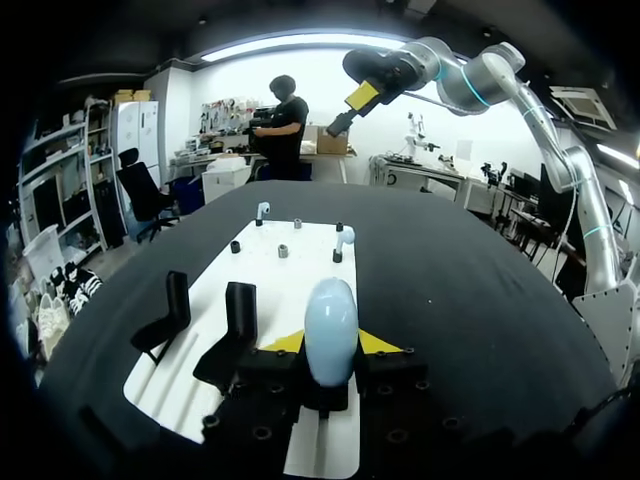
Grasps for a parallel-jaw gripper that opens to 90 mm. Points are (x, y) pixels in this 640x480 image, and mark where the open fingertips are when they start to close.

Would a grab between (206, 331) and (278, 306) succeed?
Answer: Yes

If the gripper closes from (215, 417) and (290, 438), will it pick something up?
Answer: No

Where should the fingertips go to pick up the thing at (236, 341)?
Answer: [[210, 342], [267, 356]]

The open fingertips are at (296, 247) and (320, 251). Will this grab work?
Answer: No

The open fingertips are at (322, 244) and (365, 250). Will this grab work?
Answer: Yes

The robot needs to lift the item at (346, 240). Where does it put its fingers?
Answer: [[329, 243], [357, 249]]

